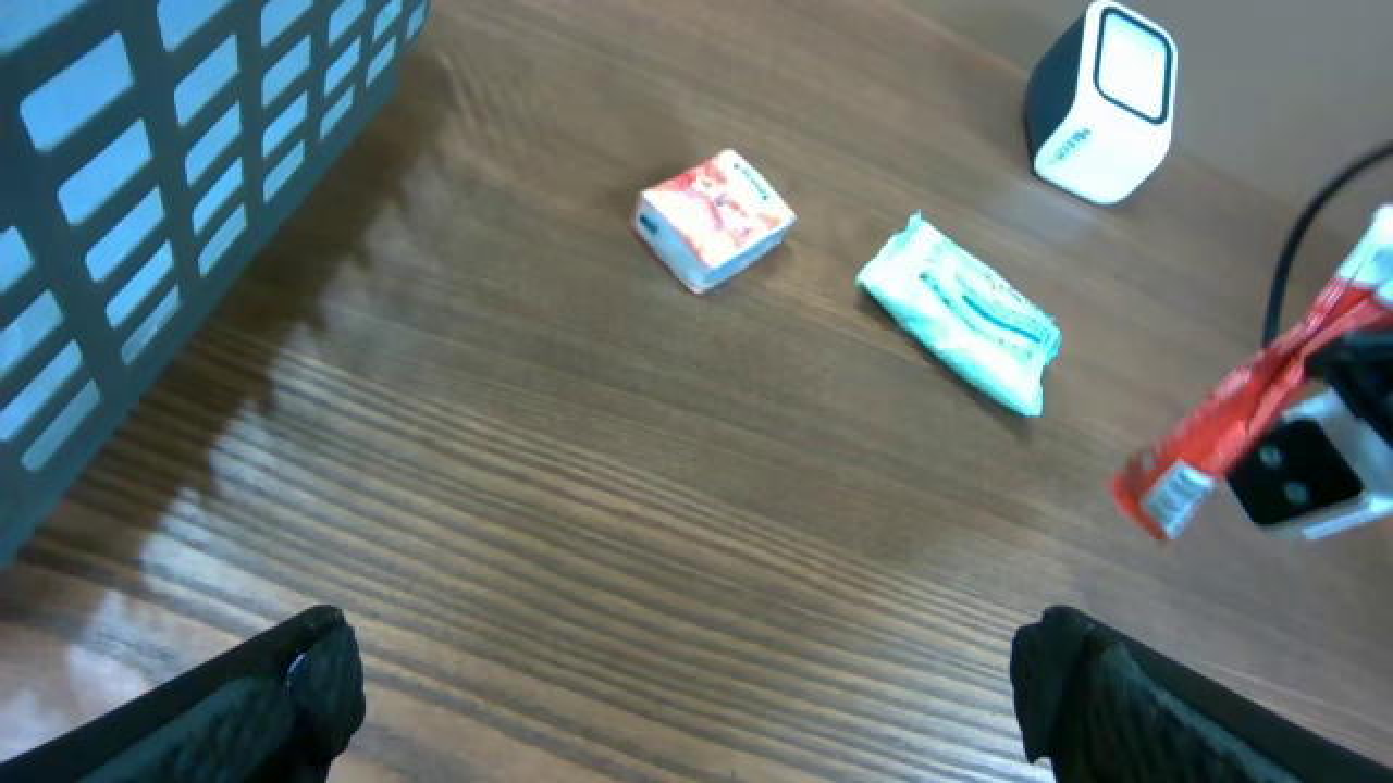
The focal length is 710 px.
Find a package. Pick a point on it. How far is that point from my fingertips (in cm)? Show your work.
Where the fingertips would meet: pixel (691, 643), depth ≈ 9.5 cm
Package: pixel (950, 301), depth ≈ 38.6 cm
Ahead = object depth − fingertip depth = 38.6 − 9.5 = 29.1 cm
Right of the fingertips ≈ 13.8 cm
Down from the fingertips ≈ -8.4 cm
Distance = √(ahead² + right² + down²) = √(29.1² + 13.8² + (-8.4)²) = 33.3 cm
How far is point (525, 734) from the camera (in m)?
0.24
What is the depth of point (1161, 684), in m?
0.07
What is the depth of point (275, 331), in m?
0.27
